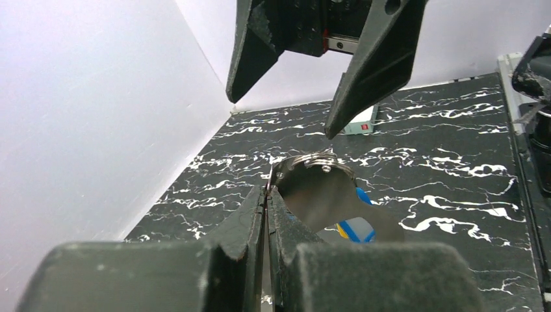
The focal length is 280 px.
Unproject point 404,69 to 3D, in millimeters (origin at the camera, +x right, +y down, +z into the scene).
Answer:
(93, -62, 194)

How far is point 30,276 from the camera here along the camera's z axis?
0.516 meters

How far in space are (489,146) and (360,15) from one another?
0.363 metres

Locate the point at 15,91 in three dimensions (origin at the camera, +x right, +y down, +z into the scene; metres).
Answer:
(-0.458, -0.121, 0.499)

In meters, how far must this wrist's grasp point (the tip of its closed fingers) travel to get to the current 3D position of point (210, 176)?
0.565

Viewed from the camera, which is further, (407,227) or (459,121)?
(459,121)

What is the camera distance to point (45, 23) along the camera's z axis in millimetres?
537

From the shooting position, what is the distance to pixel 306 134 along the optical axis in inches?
26.28

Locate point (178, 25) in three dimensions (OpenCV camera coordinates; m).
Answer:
(-0.262, -0.381, 0.795)

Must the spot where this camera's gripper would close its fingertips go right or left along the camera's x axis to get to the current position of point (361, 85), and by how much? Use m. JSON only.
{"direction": "right", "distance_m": 0.059}

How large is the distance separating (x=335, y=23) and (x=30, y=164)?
23.24 inches

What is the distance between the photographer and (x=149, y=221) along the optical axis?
25.71 inches

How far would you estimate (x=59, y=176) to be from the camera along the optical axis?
554mm

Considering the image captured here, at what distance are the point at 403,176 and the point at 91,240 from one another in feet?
2.094

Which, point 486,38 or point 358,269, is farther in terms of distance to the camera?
point 486,38

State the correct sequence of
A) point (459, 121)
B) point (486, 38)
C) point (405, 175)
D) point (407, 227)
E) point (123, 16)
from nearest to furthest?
point (407, 227), point (405, 175), point (459, 121), point (486, 38), point (123, 16)

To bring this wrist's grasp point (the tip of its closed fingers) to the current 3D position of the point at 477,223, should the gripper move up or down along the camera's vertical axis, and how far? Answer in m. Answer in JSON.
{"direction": "down", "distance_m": 0.064}

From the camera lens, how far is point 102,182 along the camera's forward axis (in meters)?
0.622

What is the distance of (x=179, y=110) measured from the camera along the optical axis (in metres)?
0.792

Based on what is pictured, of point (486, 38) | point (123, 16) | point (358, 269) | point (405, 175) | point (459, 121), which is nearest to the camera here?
point (358, 269)

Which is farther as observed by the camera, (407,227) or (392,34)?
(407,227)

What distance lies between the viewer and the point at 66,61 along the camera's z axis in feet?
1.854

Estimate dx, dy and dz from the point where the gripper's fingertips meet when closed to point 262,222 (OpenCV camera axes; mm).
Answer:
(-1, 6, -47)

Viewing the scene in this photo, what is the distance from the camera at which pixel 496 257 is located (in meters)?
0.310

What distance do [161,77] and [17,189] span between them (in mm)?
405

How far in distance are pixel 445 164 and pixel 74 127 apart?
27.49 inches

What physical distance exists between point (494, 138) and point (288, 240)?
505 millimetres
